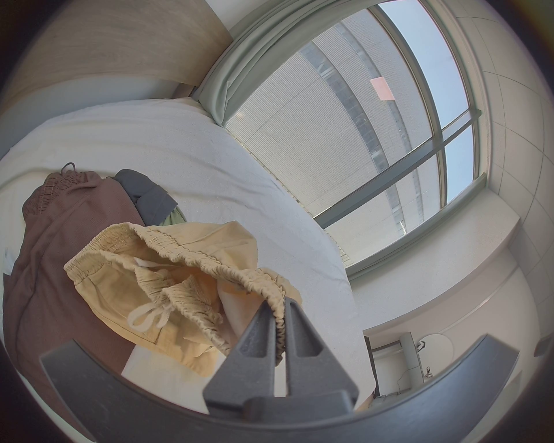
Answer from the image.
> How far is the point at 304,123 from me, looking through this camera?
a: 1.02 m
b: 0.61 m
a
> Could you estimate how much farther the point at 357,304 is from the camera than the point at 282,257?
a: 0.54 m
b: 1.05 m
b
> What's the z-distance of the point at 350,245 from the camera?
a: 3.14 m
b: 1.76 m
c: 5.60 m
b
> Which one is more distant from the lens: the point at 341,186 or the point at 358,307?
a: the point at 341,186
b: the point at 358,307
b
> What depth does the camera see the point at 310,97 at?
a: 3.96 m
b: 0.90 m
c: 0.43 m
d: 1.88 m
b
